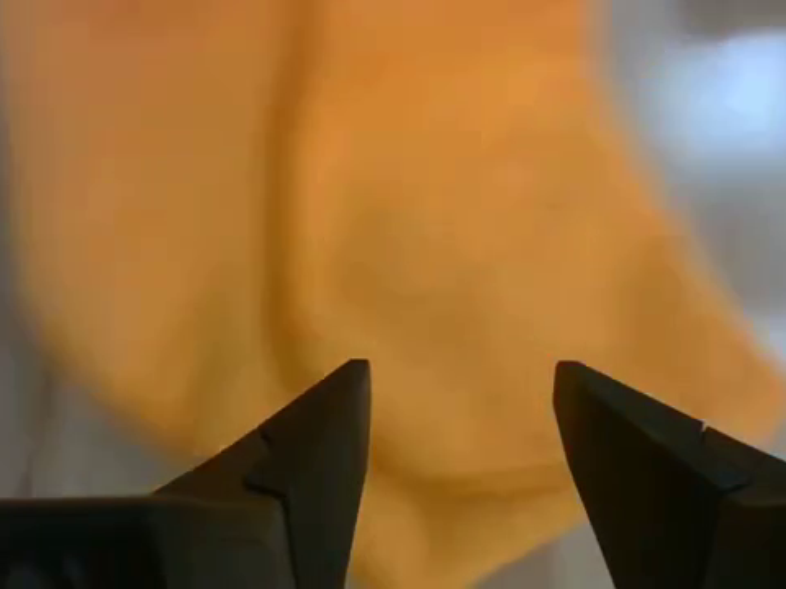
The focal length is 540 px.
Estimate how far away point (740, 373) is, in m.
0.203
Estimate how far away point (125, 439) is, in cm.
13.5
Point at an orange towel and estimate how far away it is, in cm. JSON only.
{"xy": [333, 180], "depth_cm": 16.6}
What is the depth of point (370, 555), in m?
0.145
